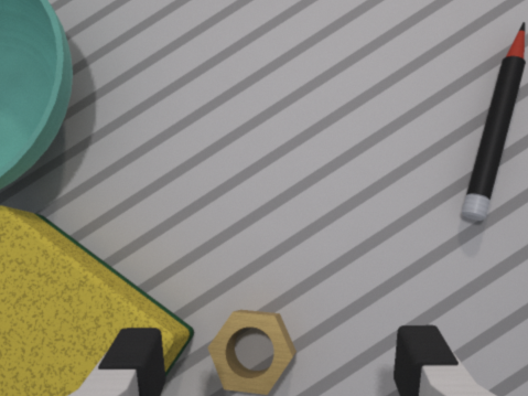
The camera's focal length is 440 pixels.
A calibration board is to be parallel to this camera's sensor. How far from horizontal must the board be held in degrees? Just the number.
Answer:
15
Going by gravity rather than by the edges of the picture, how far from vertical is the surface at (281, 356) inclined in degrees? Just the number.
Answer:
90
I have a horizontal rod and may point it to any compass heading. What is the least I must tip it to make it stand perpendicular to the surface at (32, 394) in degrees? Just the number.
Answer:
90
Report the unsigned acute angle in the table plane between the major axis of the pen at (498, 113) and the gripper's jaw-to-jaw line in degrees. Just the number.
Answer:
72
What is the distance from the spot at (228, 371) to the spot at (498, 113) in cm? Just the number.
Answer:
16.6
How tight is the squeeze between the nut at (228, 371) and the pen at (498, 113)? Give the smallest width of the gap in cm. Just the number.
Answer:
9.5
